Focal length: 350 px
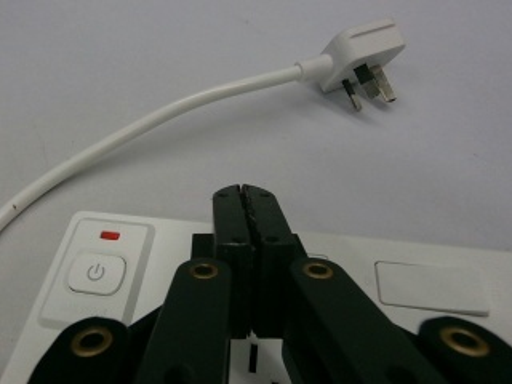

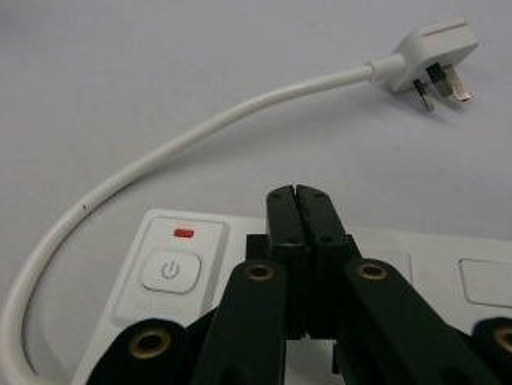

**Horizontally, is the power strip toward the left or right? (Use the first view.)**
left

